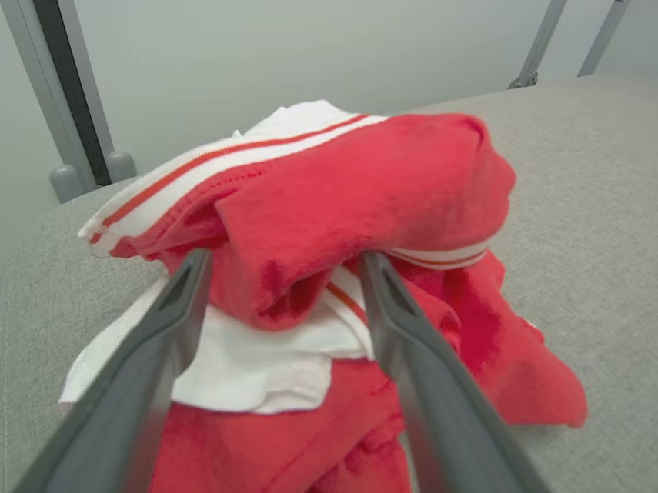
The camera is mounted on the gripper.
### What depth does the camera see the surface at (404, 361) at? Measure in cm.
7.5

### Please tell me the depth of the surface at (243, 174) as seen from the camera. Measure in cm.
11.0

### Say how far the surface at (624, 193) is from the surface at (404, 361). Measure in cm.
35.0

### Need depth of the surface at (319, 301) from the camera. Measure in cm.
11.9

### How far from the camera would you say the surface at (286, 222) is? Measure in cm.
10.0

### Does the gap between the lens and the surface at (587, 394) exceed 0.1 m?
Yes.

